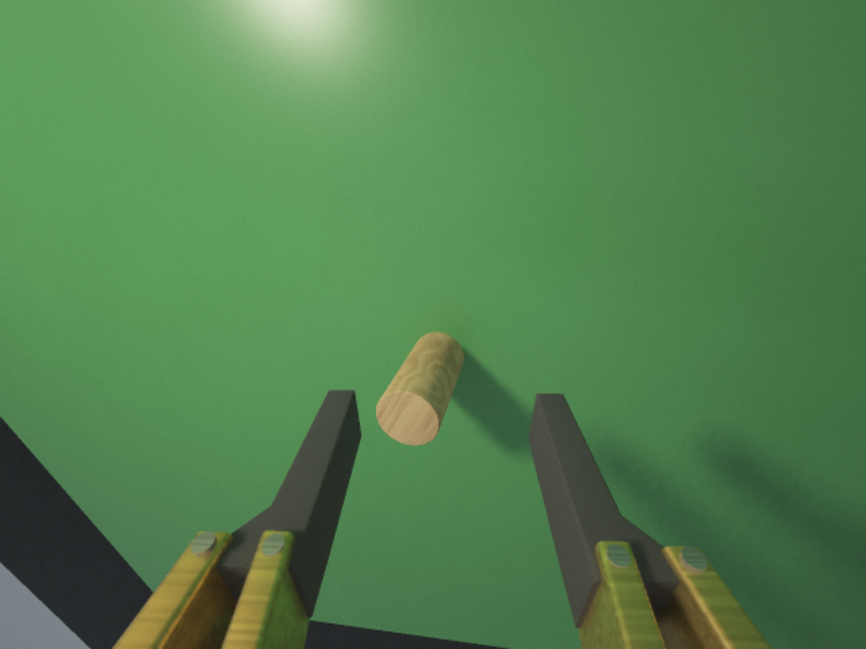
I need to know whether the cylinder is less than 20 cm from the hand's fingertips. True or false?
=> True.
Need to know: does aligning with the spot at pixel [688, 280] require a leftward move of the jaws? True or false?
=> False.
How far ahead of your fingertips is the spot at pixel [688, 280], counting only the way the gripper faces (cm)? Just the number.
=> 9.1
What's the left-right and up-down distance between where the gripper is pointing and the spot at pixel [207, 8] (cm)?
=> left: 13.4 and up: 14.2
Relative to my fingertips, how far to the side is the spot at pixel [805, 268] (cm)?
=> right: 17.7
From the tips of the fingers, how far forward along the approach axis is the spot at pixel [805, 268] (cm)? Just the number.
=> 8.1
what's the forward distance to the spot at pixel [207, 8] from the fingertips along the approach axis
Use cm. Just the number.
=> 16.2
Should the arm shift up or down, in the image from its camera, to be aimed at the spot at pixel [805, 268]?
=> up
